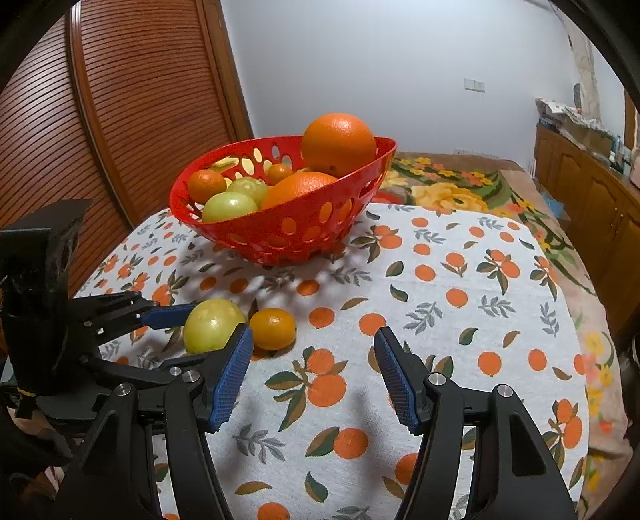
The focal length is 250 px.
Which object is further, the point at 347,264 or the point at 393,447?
the point at 347,264

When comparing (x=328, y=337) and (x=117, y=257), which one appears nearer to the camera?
(x=328, y=337)

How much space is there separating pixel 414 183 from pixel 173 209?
974 millimetres

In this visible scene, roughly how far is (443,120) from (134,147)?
78.74 inches

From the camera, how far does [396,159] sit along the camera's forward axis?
3.727ft

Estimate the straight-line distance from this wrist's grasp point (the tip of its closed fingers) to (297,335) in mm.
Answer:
66

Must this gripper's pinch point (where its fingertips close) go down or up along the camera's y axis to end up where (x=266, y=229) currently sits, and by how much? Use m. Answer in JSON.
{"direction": "up", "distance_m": 0.061}

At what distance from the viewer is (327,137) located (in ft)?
0.71

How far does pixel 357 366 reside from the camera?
0.534 feet

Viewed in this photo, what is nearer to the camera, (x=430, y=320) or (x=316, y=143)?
(x=430, y=320)

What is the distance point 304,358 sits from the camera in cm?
17.4

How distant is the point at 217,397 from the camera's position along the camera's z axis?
0.07 metres

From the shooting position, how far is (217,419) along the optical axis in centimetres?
6.1

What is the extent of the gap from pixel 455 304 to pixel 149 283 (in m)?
0.35

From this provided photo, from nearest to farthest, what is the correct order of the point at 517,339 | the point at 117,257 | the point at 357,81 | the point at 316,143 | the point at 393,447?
the point at 393,447 < the point at 517,339 < the point at 316,143 < the point at 117,257 < the point at 357,81

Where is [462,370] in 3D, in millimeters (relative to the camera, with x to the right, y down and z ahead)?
(106, 75, 141)

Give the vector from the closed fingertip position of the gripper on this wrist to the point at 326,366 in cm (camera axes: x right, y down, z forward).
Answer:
(0.8, 3.6, 3.8)

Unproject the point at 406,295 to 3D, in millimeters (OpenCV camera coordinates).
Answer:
(80, 26, 201)

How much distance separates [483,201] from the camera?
76.8cm

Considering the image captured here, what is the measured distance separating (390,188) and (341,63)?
1346 mm

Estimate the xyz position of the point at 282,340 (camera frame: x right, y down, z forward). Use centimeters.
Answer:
(-2.3, 5.4, 17.0)

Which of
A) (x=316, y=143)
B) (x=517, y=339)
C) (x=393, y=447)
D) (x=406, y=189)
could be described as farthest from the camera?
(x=406, y=189)

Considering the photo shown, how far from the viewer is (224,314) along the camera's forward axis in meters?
0.16

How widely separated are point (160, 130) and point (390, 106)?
163.9 cm

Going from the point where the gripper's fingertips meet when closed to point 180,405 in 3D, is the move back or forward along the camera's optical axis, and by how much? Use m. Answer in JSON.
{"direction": "back", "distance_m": 0.071}

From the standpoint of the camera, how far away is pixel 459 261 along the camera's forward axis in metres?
0.22

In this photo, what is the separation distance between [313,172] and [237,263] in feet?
0.43
